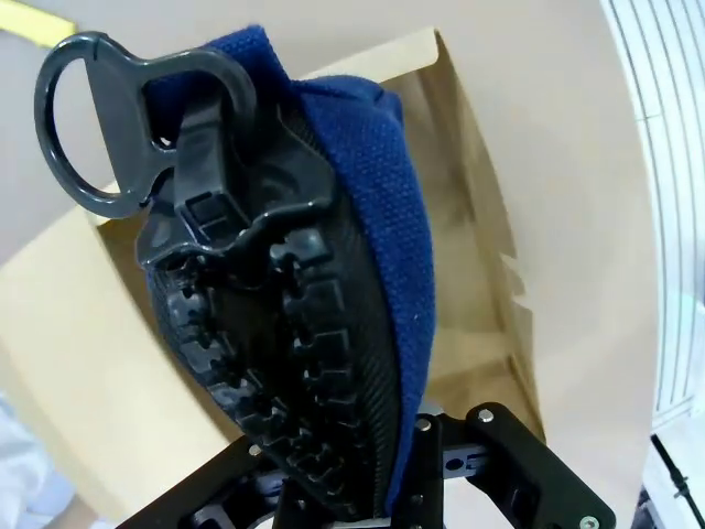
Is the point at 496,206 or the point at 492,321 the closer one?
the point at 496,206

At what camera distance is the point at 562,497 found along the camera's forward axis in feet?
0.239

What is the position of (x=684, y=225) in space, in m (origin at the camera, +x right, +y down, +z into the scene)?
(1.104, -0.151, 1.002)

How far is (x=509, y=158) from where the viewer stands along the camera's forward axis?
239mm

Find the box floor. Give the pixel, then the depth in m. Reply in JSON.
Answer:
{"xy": [479, 287], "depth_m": 0.272}

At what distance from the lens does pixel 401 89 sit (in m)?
0.224

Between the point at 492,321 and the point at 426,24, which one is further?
the point at 492,321

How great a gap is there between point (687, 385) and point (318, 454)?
6.544 feet

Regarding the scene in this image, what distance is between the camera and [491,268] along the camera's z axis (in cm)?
25.0

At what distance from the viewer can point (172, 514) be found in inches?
2.95

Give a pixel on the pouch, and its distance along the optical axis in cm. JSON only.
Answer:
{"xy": [364, 220], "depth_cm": 5.9}

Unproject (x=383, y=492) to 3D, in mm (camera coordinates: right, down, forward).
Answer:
(7, 48, 78)

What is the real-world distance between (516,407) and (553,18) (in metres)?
0.260

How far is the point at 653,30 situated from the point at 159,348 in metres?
1.326

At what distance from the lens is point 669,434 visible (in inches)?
50.45

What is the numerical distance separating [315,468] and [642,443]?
0.455 m

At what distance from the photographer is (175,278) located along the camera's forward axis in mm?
56

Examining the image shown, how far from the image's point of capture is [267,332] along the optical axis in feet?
0.208

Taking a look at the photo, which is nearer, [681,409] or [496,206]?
[496,206]
